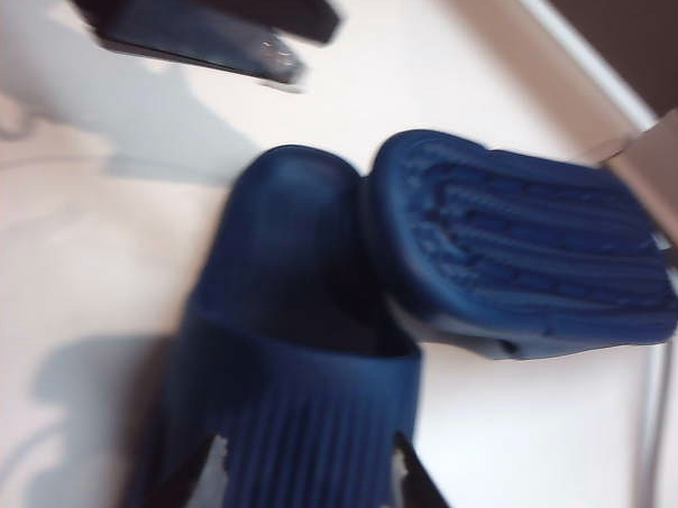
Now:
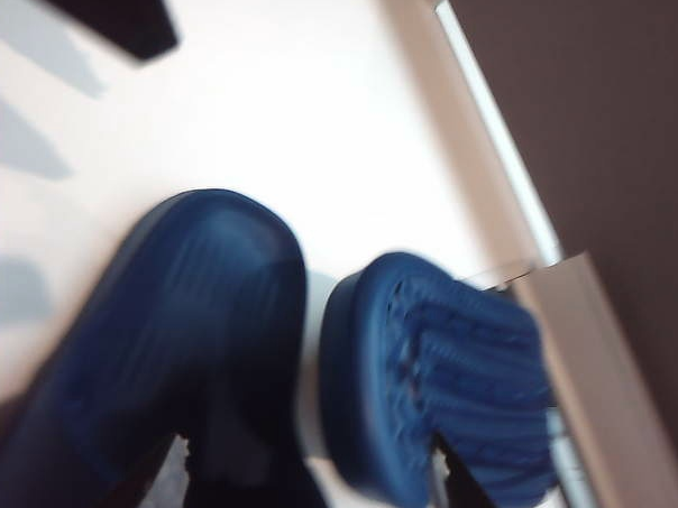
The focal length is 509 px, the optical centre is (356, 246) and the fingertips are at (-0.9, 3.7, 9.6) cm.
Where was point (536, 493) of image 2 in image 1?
[653, 325]
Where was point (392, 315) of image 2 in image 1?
[407, 173]
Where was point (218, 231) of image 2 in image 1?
[288, 179]
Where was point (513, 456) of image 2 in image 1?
[609, 296]
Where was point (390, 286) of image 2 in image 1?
[401, 152]
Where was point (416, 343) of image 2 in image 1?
[440, 193]
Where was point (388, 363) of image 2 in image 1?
[410, 207]
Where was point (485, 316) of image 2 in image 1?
[538, 176]
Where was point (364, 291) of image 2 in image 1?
[381, 164]
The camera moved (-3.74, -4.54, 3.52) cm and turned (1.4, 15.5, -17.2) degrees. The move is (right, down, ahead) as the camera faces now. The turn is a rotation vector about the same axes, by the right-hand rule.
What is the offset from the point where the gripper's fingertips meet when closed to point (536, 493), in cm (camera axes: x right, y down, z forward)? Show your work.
Match in image 1: (653, 325)
Lens distortion: small
With the camera's turn undone = (653, 325) rotated by (-1.4, -15.5, 17.2) degrees = (460, 386)
Shift in y = 386 − 493 = -107 px
Pixels from centre = 386 − 246 = 140 px
Depth = (focal length × move down − pixels from centre × move ahead) / shift = (509 × (-4.54) − 140 × 3.52) / (-107) = (-2310.86 − 492.8) / (-107) = -2803.66 / (-107) = 26.2 cm
Right of the camera = (x − centre x) × depth / focal length = (536 − 356) × 26.2 / 509 = 9.3 cm
Down from the camera = (y − centre y) × depth / focal length = (493 − 246) × 26.2 / 509 = 12.7 cm
Offset = (right, down, depth) − fingertips = (9.3, 12.7, 26.2) − (-0.9, 3.7, 9.6) = (10.2, 9.0, 16.6) cm
Is that point where the fingertips would close? no
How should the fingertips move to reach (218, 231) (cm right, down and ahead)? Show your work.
Match in image 1: (288, 179)
Lens distortion: small
With the camera's turn undone = (288, 179) rotated by (-1.4, -15.5, 17.2) degrees = (165, 147)
Shift in y = 147 − 231 = -84 px
Pixels from centre = 147 − 246 = -99 px
Depth = (focal length × move down − pixels from centre × move ahead) / shift = (509 × (-4.54) − (-99) × 3.52) / (-84) = (-2310.86 − (-348.48)) / (-84) = -1962.38 / (-84) = 23.4 cm
Right of the camera = (x − centre x) × depth / focal length = (218 − 356) × 23.4 / 509 = -6.3 cm
Down from the camera = (y − centre y) × depth / focal length = (231 − 246) × 23.4 / 509 = -0.7 cm
Offset = (right, down, depth) − fingertips = (-6.3, -0.7, 23.4) − (-0.9, 3.7, 9.6) = (-5.4, -4.4, 13.8) cm
Is that point where the fingertips would close? no
